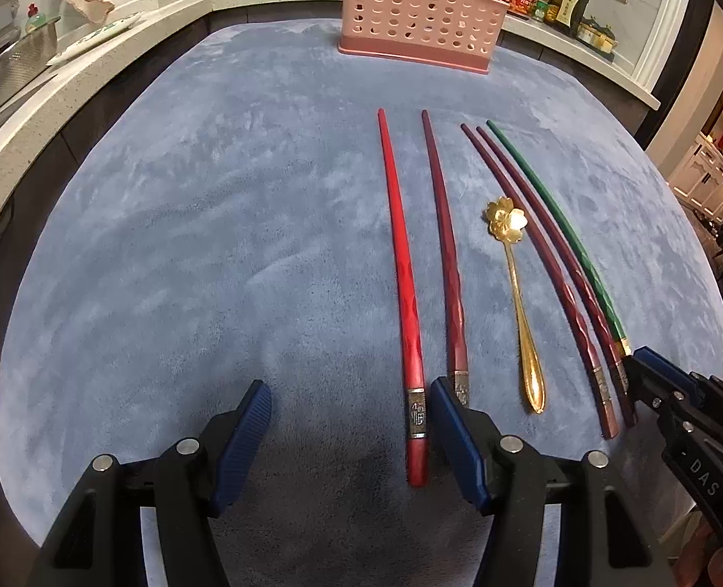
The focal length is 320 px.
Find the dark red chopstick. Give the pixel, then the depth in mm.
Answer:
(447, 274), 147 mm

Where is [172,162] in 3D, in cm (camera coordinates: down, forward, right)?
(-9.1, 17.5, -12.8)

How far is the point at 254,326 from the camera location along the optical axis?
0.129 meters

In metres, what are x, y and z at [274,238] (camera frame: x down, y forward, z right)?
(-0.028, 0.150, -0.043)

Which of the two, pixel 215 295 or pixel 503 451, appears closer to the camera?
pixel 503 451

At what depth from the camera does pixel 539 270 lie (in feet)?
0.518

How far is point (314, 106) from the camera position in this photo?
0.212m

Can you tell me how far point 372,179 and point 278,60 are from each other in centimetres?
22.2

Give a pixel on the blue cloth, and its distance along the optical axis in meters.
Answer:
[193,274], 0.137 meters

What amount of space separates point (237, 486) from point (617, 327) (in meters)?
0.201

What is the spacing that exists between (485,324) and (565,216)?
11.9 cm

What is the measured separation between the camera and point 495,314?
14.2 cm

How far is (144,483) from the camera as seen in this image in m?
0.058

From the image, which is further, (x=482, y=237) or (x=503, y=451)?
(x=482, y=237)

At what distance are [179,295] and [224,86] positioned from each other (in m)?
0.222

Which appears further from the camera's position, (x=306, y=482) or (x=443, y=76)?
(x=443, y=76)

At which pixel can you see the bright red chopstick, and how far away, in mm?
(401, 274), 145 mm

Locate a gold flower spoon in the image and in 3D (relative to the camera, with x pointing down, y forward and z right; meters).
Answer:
(516, 295), at (0.001, 0.149, 0.080)

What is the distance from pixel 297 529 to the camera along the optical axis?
9.3 centimetres

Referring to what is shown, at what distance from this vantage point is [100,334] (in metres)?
0.117

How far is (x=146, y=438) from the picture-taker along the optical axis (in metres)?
0.100

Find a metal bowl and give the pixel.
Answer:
(14, 70)
